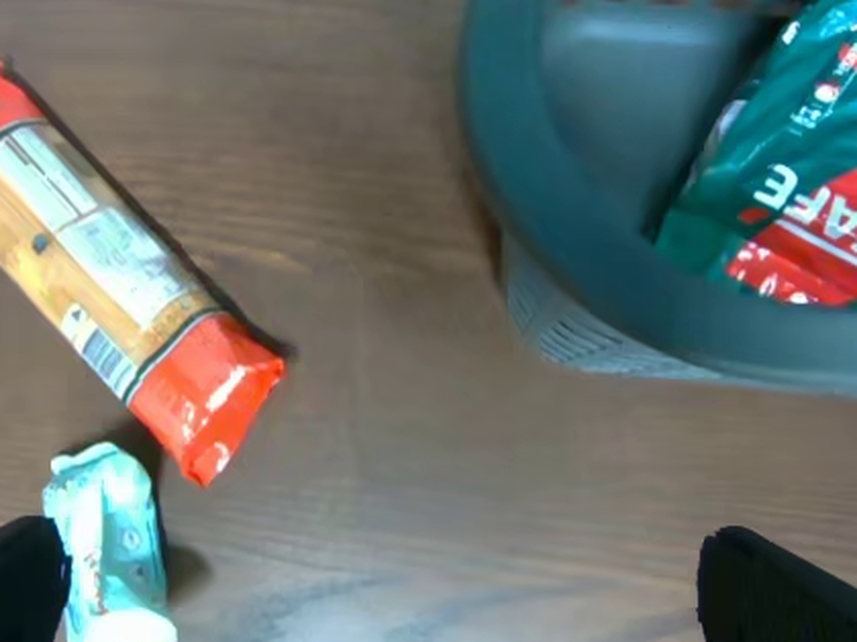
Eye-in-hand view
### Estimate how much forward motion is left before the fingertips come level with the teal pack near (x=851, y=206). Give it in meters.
0.248

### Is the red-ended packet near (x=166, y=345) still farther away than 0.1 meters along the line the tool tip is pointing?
Yes

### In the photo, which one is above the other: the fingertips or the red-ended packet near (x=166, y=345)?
The red-ended packet near (x=166, y=345)

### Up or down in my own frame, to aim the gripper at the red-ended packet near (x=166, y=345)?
down

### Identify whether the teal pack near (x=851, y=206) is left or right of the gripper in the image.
right

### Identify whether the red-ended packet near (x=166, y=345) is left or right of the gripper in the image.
left

